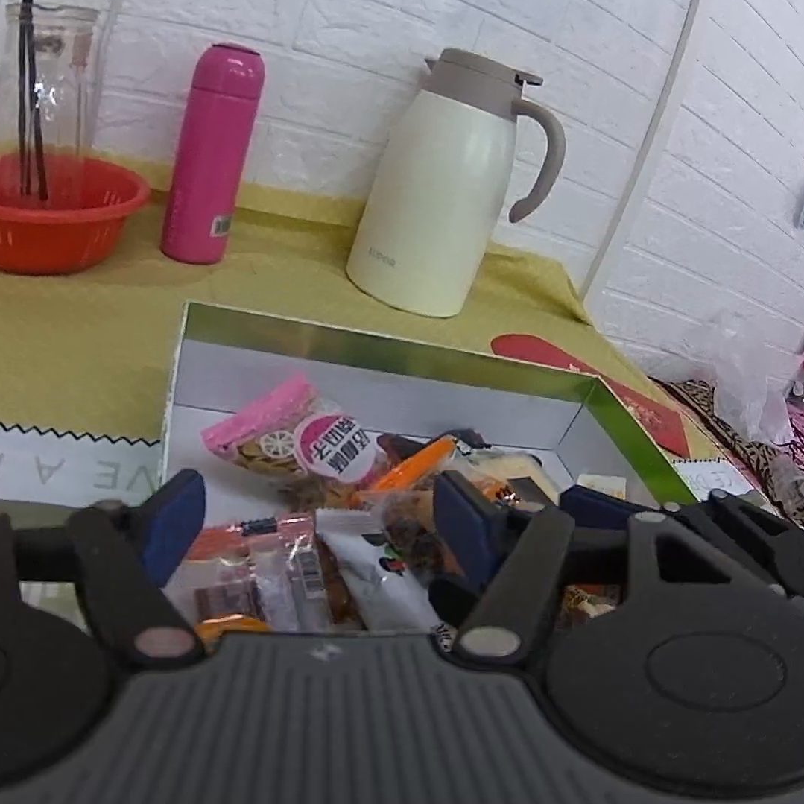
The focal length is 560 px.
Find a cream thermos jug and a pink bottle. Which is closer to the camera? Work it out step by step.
Cream thermos jug: at (443, 174), depth ≈ 48.3 cm
Pink bottle: at (228, 77), depth ≈ 41.6 cm
Depths: 41.6 < 48.3
Closer to the camera: pink bottle
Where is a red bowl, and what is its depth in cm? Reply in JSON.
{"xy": [13, 238], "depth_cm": 35.5}
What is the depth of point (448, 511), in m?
0.133
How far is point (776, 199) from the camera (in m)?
0.735
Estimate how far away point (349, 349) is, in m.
0.307
